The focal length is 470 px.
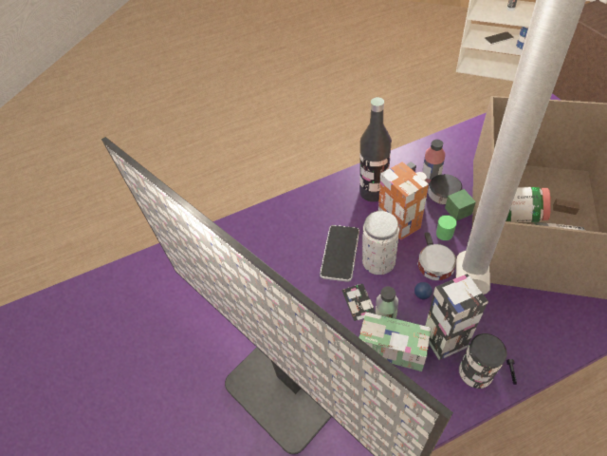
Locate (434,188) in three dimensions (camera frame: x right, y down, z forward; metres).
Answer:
(0.345, -0.103, 1.237)

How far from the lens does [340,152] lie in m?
2.463

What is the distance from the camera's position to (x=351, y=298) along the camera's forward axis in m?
1.099

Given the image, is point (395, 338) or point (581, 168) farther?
point (581, 168)

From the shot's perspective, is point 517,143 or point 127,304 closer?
point 517,143

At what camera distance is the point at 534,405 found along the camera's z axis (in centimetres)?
162.1

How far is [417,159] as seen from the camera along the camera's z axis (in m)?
1.356

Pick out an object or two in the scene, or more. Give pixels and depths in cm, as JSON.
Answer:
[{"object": "jar", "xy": [530, 205], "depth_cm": 106.5}, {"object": "box", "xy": [396, 340], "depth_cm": 94.8}, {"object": "can", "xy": [443, 187], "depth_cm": 123.6}, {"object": "phone", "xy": [340, 253], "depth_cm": 117.1}]

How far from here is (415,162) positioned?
4.422 feet

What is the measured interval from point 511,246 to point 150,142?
2.171 meters

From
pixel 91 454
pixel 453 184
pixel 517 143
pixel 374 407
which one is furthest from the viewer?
pixel 453 184

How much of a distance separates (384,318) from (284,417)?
283 mm

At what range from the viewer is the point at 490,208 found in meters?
0.776

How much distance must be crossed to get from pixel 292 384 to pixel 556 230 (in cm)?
59.0

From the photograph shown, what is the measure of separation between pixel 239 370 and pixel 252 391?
2.25 inches

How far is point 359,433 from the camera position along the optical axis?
28.43 inches

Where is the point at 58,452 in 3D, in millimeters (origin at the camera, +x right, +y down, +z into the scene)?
(-492, 451, 946)

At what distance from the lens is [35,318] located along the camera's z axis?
114.2 cm
